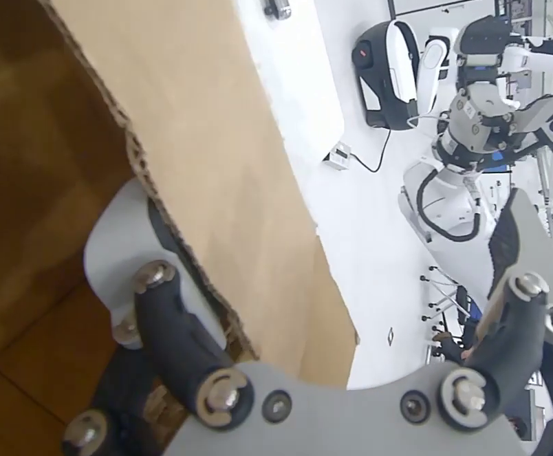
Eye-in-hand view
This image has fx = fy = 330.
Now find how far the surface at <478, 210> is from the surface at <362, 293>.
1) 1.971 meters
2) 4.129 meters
1
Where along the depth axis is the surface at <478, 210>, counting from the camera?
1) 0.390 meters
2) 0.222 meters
1
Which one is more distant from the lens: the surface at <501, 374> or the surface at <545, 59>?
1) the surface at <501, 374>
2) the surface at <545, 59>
2
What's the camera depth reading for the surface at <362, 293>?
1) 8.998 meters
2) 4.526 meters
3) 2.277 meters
3
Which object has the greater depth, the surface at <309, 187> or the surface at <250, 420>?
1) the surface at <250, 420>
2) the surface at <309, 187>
2
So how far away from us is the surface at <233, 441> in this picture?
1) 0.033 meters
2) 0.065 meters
2
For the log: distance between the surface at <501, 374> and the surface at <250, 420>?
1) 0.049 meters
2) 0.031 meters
1
